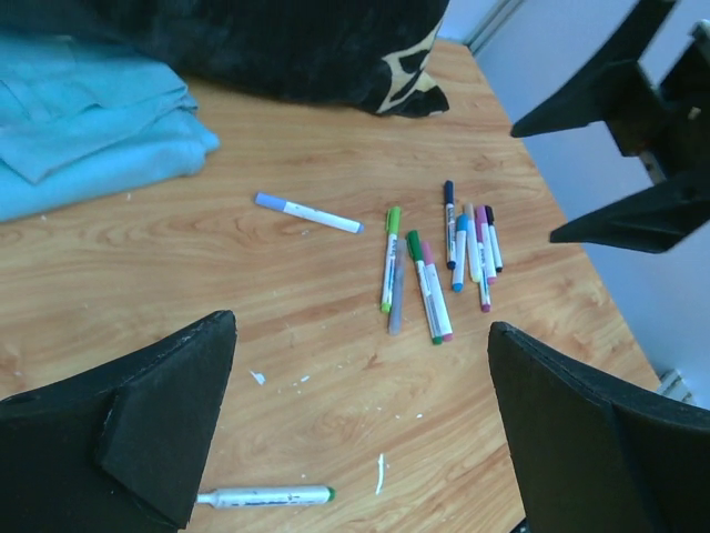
Q1. Quick one: depth of the lone pen near (308,212)? Use cm.
A1. That's 45.5 centimetres.

Q2. Checking: how far is the point at (516,449) from my camera right now? Use cm.
A2. About 11.8 centimetres.

Q3. Estimate the camera's range to the point at (169,506). Use cm.
A3. Its depth is about 10.1 centimetres.

Q4. need distance the point at (571,264) to the lone pen near (308,212)
Use cm.
A4. approx 47.5 centimetres

Q5. Say which is nearer to the lens: the point at (243,253) or the point at (630,305).
A5. Closer: the point at (243,253)

